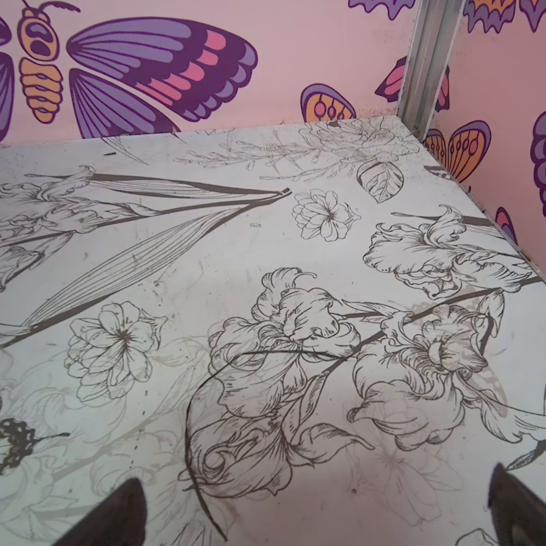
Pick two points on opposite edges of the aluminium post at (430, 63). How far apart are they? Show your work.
Actual size ≈ 4.5 cm
Edges: (408, 58), (445, 68)
Size in the image = √((445 - 408)² + (68 - 58)²) = 38 px
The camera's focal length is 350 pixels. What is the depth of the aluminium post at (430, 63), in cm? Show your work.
Depth = focal length · actual size / size in the image = 350 · 4.5 / 38 = 41.4 cm
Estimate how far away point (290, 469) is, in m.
0.170
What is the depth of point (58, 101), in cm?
35.1
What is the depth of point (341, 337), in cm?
21.9
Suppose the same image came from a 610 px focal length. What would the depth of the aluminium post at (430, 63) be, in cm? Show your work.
Depth = focal length · actual size / size in the image = 610 · 4.5 / 38 = 72.2 cm
